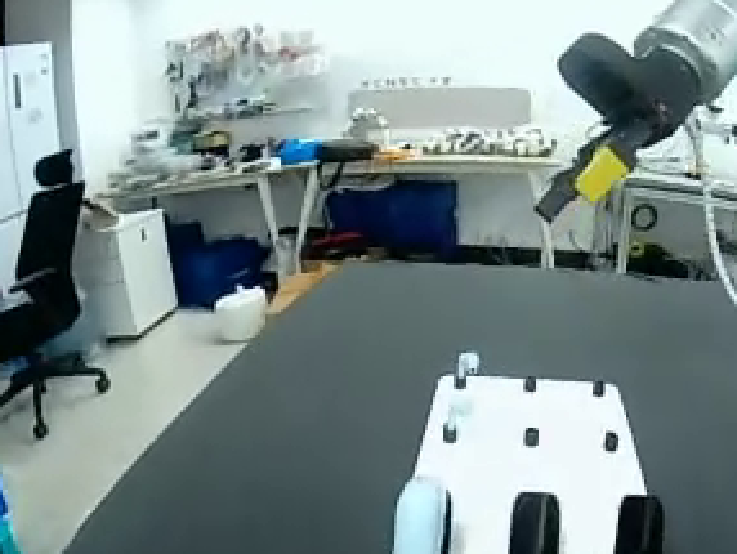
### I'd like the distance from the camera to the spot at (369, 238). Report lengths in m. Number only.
3.02

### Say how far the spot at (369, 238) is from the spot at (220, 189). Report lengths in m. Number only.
1.12

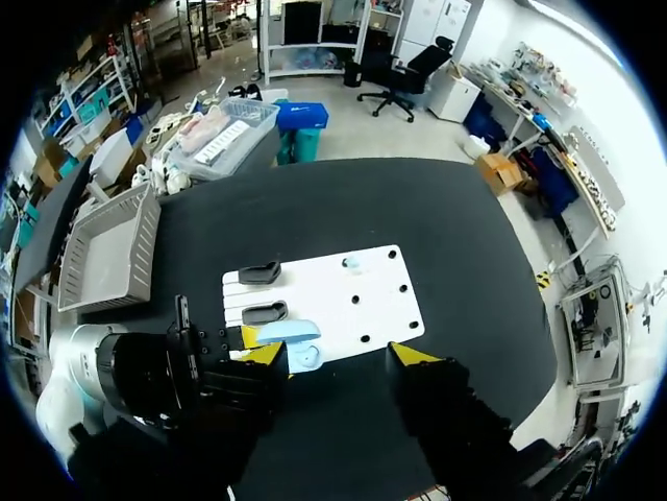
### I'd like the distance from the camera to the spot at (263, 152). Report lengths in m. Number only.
0.67

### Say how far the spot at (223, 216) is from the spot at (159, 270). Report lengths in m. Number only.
0.17

